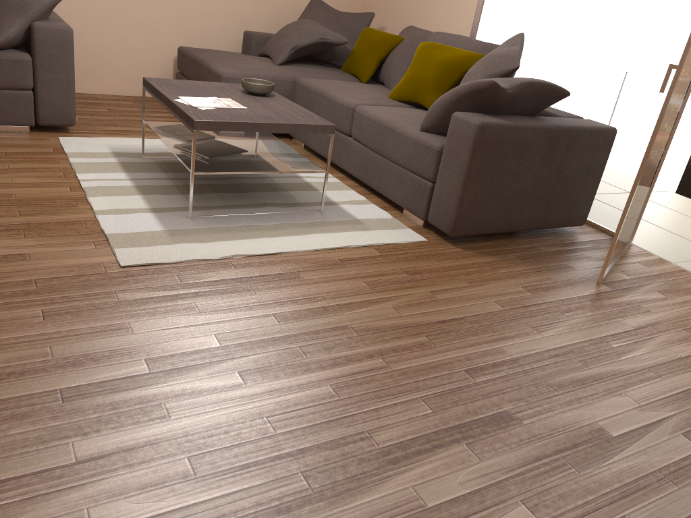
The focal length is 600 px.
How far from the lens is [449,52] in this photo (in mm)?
4503

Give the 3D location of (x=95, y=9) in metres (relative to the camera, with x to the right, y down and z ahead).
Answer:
(-2.27, -2.26, 5.43)

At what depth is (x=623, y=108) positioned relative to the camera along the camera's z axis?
4.16 meters

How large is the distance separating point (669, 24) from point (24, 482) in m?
4.25

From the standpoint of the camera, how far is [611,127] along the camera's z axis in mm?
3917

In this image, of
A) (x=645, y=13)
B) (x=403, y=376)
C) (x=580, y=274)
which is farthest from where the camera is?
(x=645, y=13)

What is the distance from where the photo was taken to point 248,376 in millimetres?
2145

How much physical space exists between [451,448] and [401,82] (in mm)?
3368

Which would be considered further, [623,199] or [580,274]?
[623,199]

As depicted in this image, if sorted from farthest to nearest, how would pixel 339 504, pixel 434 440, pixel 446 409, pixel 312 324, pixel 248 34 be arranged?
1. pixel 248 34
2. pixel 312 324
3. pixel 446 409
4. pixel 434 440
5. pixel 339 504

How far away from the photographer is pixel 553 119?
12.4 feet

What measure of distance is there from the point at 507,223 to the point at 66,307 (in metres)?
2.58

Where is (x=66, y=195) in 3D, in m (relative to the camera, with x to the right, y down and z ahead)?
(-1.57, -0.36, 3.37)

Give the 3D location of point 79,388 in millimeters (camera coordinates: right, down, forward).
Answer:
(-863, 420, 1944)

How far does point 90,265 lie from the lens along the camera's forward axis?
2690mm

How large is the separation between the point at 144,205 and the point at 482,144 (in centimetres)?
195

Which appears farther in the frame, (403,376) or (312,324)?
(312,324)

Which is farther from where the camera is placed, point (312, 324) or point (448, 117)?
point (448, 117)

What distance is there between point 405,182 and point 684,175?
716 centimetres

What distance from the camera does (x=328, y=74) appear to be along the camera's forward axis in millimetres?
5392

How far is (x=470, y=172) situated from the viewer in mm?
3416

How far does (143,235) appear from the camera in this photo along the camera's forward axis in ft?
9.99

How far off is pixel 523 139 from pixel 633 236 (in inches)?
49.7
